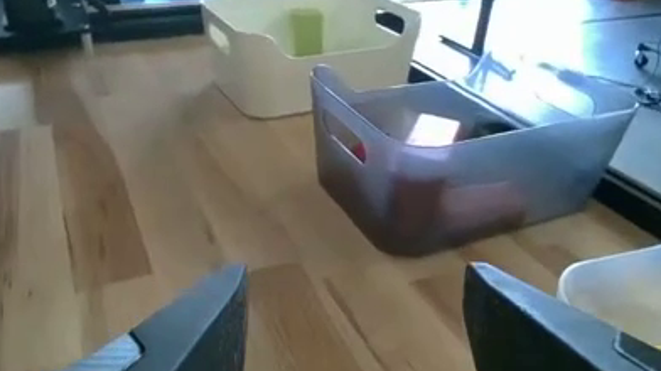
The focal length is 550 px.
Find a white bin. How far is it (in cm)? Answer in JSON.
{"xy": [260, 75], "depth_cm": 48.2}
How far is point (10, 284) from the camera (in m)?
0.307
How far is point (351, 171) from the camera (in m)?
0.352
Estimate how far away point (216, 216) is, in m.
0.376
